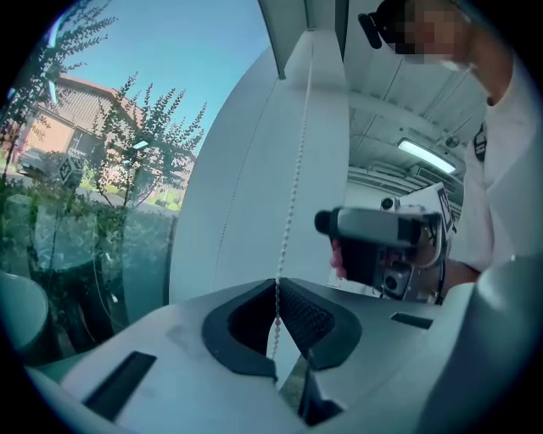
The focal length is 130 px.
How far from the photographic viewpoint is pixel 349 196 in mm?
2653

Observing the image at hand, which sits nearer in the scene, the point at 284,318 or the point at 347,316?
the point at 347,316

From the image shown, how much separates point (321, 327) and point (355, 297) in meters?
0.03

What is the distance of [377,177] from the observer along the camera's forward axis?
2.14 metres

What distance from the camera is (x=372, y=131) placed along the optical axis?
1.56 metres

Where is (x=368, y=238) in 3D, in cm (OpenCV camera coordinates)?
(7.5, 1.8, 8.7)

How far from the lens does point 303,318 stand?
7.1cm

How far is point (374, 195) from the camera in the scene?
2.54 metres

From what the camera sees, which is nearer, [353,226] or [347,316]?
[347,316]

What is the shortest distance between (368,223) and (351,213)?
0.052 feet

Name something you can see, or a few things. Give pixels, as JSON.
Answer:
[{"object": "chain", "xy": [292, 203]}]

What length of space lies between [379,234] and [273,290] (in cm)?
9.6

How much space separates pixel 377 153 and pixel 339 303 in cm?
308.3

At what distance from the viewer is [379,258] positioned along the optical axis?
0.11 metres

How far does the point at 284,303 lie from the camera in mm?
91

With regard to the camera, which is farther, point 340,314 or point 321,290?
point 321,290

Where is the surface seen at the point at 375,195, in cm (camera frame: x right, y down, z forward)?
(239.5, -49.9, 253.2)

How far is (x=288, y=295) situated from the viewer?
0.284ft
